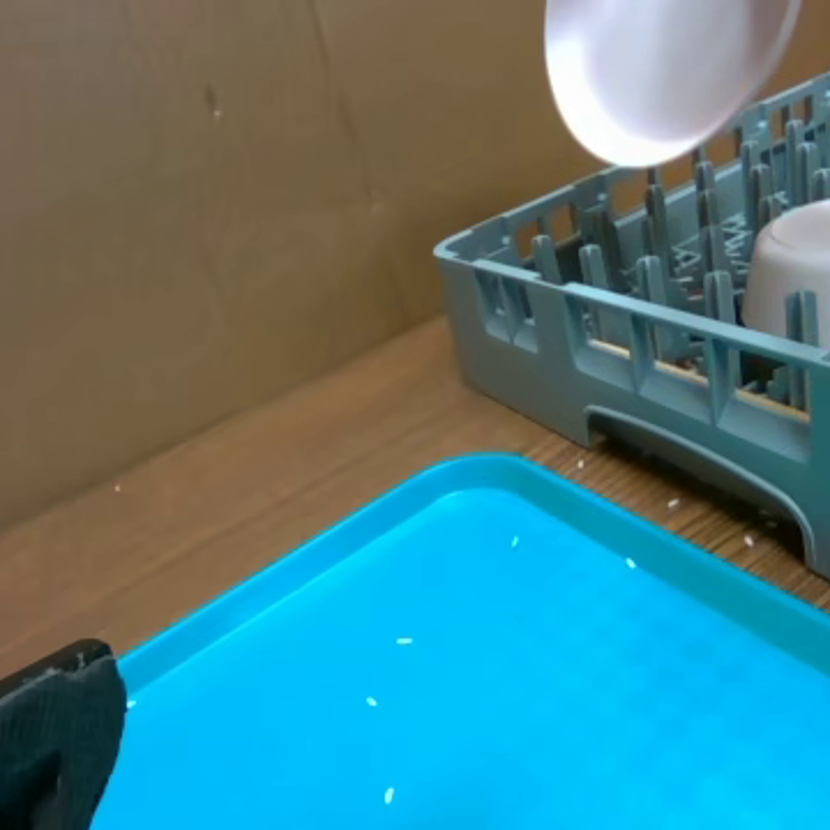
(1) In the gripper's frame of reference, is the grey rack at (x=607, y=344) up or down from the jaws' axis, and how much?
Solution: down by 7.0cm
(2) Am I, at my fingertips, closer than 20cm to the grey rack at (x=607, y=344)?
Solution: no
